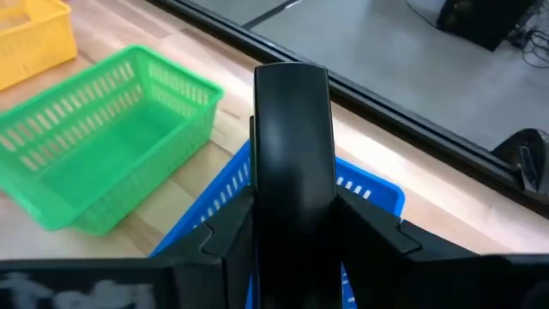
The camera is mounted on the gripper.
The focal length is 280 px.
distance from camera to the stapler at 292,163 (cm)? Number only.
9.1
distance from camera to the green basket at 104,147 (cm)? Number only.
25.4
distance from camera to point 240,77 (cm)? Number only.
33.0
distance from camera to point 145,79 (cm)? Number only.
27.9
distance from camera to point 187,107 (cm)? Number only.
27.0
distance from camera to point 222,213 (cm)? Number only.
8.1
